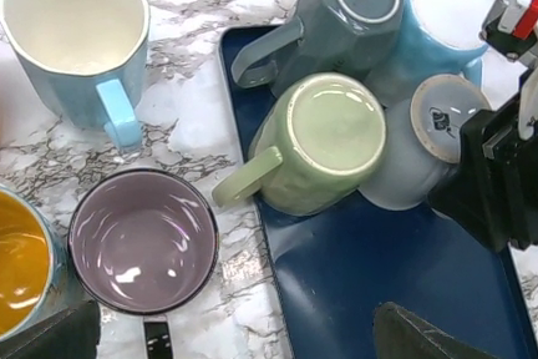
**Question:** If you convert top-origin pixel y to y-up coordinates using y' = height - y, which has the smaller y', the green mug seen at <321, 141> or the light blue mug seen at <440, 10>?
**Answer:** the green mug

**Question:** Which direction, right or left as seen in the image, should the dark grey mug seen at <334, 16> be nudged to get it farther from the light blue mug seen at <440, 10>?
**Answer:** left

**Question:** If you walked around to the far side and faced the camera, would the light blue mug seen at <440, 10> be on your right or left relative to the dark grey mug seen at <334, 16>?
**Answer:** left

**Question:** Which gripper side, left or right, should face the green mug seen at <321, 141> for a sideways push, as the camera sees it?
**Answer:** right

